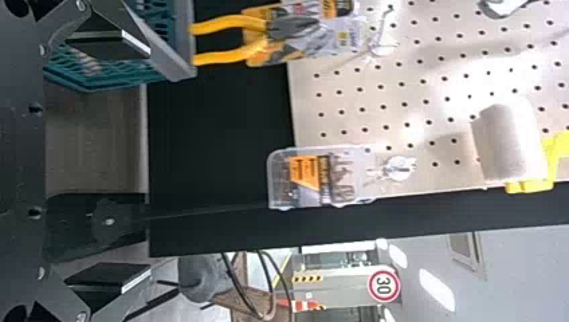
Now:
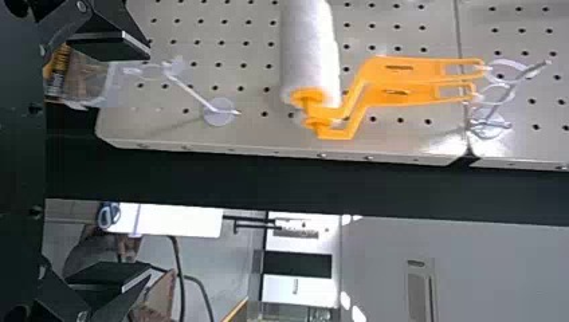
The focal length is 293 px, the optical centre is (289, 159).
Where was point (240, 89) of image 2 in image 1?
[410, 146]
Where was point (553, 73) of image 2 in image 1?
out of view
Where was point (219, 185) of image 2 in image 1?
[398, 220]
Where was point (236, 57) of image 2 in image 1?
[399, 118]
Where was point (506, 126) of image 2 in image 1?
out of view
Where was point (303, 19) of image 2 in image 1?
[517, 123]
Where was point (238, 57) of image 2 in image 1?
[401, 117]
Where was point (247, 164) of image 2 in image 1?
[417, 200]
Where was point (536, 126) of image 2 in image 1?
out of view
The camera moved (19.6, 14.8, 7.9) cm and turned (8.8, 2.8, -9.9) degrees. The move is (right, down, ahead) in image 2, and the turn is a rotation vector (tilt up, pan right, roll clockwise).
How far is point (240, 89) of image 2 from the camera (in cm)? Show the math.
Match in image 1: (410, 146)
Lens distortion: small
With the camera's turn undone = (410, 146) rotated by (-8.8, -2.8, 9.9) degrees = (391, 210)
Disparity in x = 391 - 240 = 151 px
Pixels from centre = 391 - 289 = 102 px
Depth = (focal length * move right - pixels from centre * move ahead) / disparity = (293 * 19.6 - 102 * 7.9) / 151 = (5742.8 - 805.8) / 151 = 4937 / 151 = 32.7 cm
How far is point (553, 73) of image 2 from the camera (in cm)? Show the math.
Match in image 1: out of view, so can't triangulate
Estimated depth: about 31.6 cm
